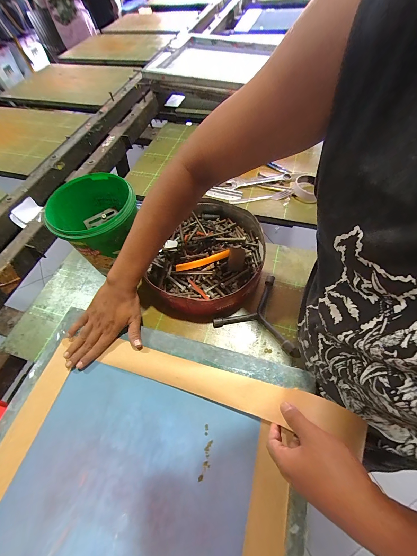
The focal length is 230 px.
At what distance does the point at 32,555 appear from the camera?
11.35 inches

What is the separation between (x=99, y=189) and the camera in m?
0.49

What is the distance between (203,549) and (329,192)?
45.3 cm

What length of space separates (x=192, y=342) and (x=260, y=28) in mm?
1866

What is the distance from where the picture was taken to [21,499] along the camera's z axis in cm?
31.6

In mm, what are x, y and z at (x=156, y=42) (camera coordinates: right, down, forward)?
(-298, -1349, 1310)

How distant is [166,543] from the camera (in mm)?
290

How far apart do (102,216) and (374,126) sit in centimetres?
51.2

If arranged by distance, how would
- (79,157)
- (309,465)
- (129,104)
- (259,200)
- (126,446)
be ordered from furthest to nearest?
(129,104) > (79,157) > (259,200) > (126,446) > (309,465)

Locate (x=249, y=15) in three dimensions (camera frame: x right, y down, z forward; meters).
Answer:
(0.278, -1.766, 1.539)

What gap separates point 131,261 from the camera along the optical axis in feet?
1.27

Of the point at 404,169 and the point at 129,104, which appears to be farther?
the point at 129,104

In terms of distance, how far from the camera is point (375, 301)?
244 millimetres

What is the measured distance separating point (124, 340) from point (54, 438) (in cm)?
17.0

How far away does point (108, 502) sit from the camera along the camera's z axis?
1.023 ft

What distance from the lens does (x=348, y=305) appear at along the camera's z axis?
27.3 cm

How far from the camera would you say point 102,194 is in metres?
0.51

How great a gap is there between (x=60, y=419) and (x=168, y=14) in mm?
2435

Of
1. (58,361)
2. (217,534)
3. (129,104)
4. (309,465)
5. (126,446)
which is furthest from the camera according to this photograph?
(129,104)

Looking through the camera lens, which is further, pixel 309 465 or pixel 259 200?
pixel 259 200

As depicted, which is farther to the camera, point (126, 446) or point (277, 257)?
point (277, 257)

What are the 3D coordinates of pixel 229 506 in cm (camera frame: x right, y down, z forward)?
(2.7, 30.0, 30.1)

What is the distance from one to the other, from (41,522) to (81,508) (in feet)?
0.17
